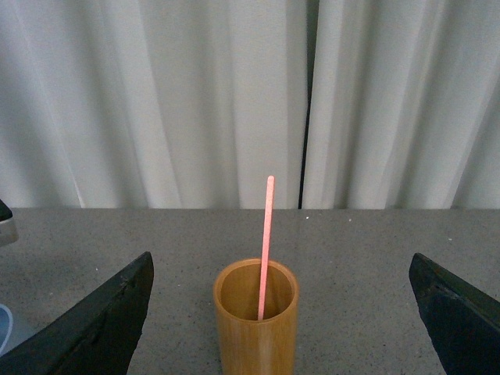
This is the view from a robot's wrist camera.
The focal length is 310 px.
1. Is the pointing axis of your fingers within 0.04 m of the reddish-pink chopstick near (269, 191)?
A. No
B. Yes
A
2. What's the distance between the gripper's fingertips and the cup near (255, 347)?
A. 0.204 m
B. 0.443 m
A
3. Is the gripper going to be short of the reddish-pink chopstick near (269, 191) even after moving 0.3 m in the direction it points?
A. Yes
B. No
B
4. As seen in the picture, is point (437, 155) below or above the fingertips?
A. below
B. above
B
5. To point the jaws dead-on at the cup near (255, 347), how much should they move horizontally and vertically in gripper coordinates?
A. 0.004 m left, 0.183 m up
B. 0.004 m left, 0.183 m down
B
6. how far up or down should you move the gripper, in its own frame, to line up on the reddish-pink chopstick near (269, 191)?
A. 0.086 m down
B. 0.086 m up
A
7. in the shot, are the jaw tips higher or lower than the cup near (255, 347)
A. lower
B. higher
B
